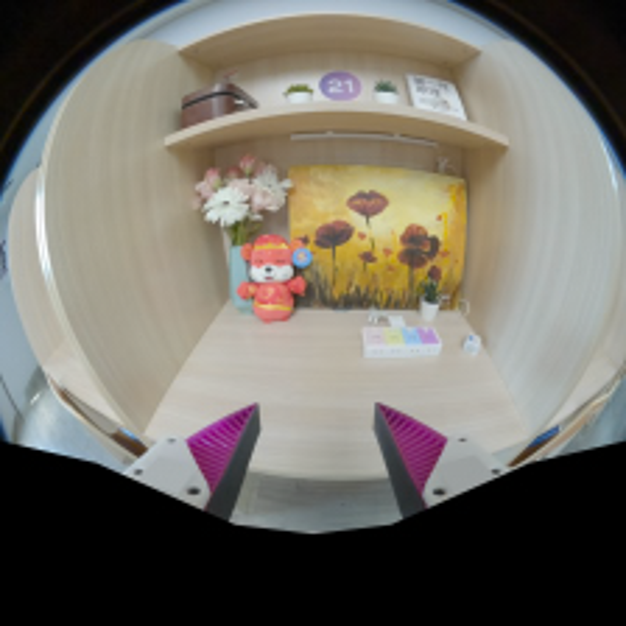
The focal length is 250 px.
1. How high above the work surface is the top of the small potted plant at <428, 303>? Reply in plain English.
Its top is 118 millimeters up.
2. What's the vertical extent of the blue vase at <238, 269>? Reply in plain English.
Its top is 190 millimeters up.
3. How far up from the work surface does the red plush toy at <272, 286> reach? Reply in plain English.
It stands 208 millimeters high.
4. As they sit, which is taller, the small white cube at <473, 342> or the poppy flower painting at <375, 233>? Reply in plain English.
It's the poppy flower painting.
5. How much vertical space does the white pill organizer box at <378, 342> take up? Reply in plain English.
I'd say 37 millimeters.
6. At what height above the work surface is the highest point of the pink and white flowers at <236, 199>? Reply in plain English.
It reaches 410 millimeters.
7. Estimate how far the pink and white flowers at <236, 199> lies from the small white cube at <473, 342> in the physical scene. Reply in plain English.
I'd say 672 millimeters.
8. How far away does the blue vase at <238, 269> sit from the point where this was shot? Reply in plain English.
Estimated at 634 millimeters.
